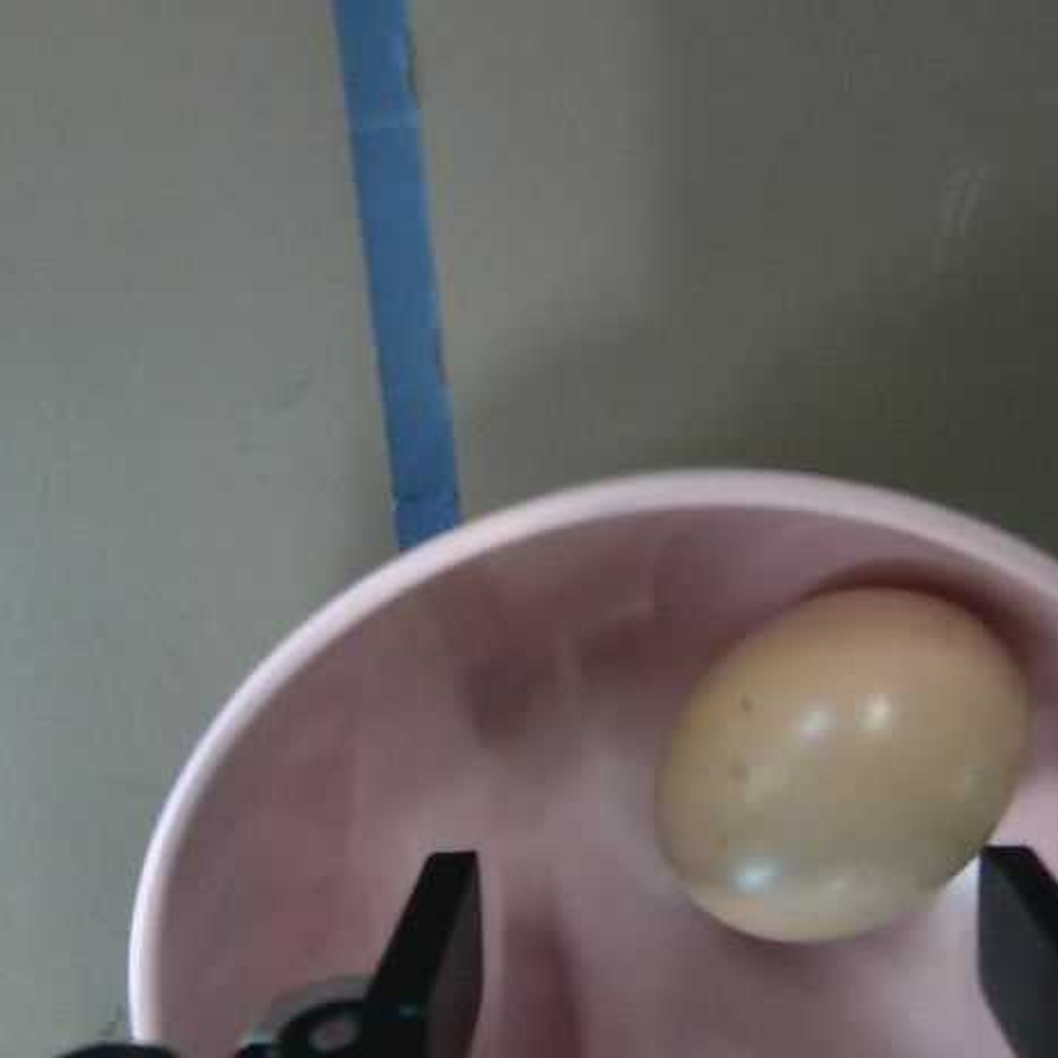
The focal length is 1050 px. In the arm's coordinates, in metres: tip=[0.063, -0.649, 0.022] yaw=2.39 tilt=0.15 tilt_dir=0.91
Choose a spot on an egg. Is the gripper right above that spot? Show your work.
Egg: at (842, 767)
Spot straight below the gripper: (723, 893)
Offset right in the image ≈ 0.014 m
Offset up in the image ≈ 0.029 m
Image right, in the arm's axes = (cos(yaw), sin(yaw)) = (cos(2.39), sin(2.39)) = (-0.731, 0.683)
Image up, in the arm's axes = (-sin(yaw), cos(yaw)) = (-0.683, -0.731)
Move = offset right × image right + offset up × image up = 0.014 × (-0.731, 0.683) + 0.029 × (-0.683, -0.731) = (-0.030, -0.012) m
New position = tip + move = (0.063, -0.649) + (-0.030, -0.012) = (0.033, -0.661) m
Distance to move = √((-0.030)² + (-0.012)²) = 0.032 m
Lined up (within 0.02 m)? 0.032 ≥ 0.02, so no
